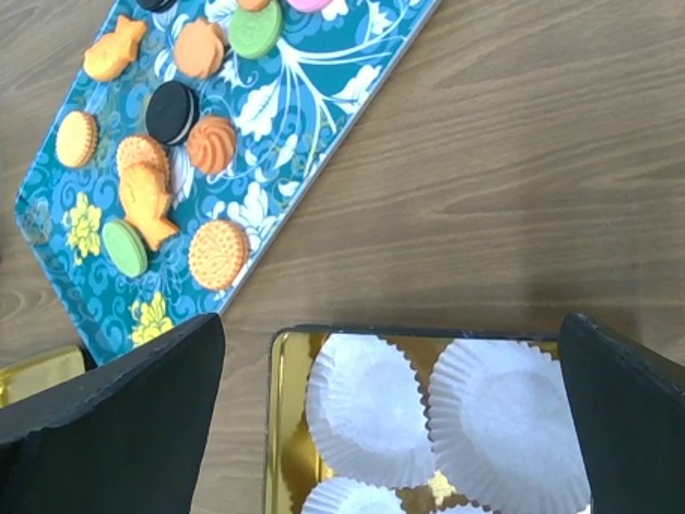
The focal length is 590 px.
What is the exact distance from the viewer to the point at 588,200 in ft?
0.906

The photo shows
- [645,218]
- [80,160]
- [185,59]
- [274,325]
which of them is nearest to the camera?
[645,218]

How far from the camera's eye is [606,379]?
0.382 ft

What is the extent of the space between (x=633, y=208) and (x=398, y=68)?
15.7 cm

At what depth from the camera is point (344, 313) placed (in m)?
0.350

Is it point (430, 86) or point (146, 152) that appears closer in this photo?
point (430, 86)

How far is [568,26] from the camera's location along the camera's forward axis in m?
0.293

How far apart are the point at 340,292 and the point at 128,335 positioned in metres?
0.197

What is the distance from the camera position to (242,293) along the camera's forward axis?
0.399m

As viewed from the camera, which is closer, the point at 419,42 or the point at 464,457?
the point at 464,457

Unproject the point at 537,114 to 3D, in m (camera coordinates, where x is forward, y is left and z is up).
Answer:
(0.296, -0.099, 0.072)

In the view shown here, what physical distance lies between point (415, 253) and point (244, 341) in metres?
0.138

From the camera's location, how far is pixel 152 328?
1.453 ft

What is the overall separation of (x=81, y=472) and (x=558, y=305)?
23.9cm

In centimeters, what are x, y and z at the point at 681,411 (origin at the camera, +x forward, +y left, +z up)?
(8.6, -5.3, -2.4)

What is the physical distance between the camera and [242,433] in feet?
1.263

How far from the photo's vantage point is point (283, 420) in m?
0.315
